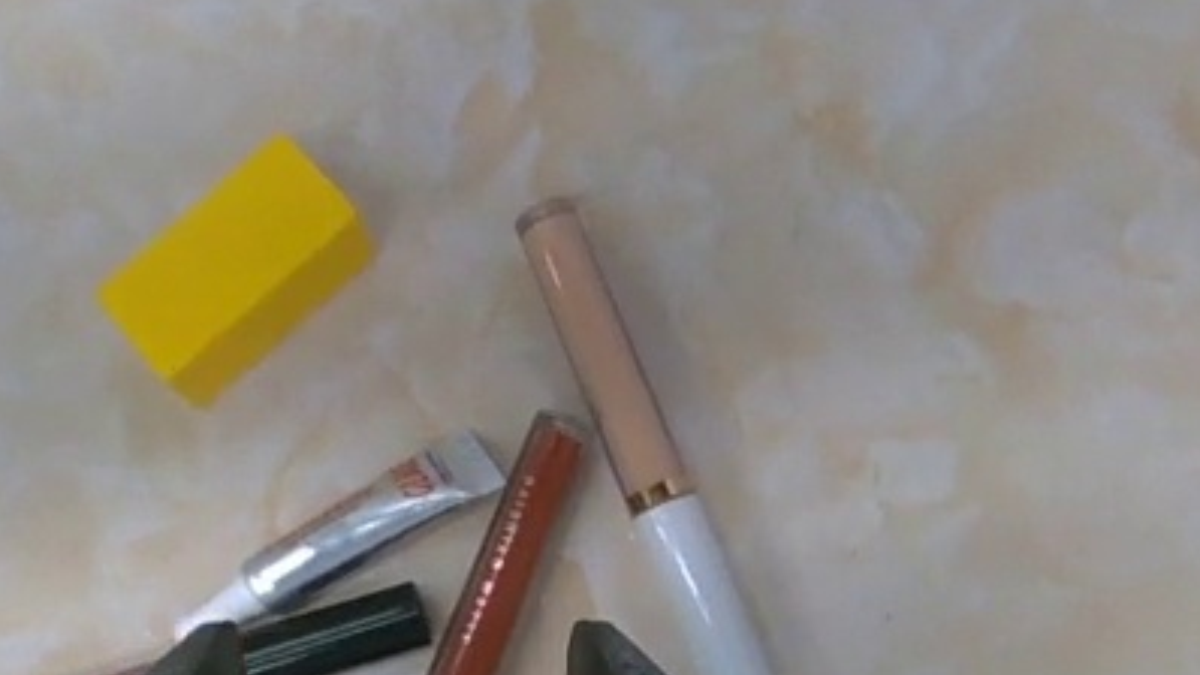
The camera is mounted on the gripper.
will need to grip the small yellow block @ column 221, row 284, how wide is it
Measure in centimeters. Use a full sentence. Side to side, the width of the small yellow block @ column 221, row 284 is about 3 centimeters.
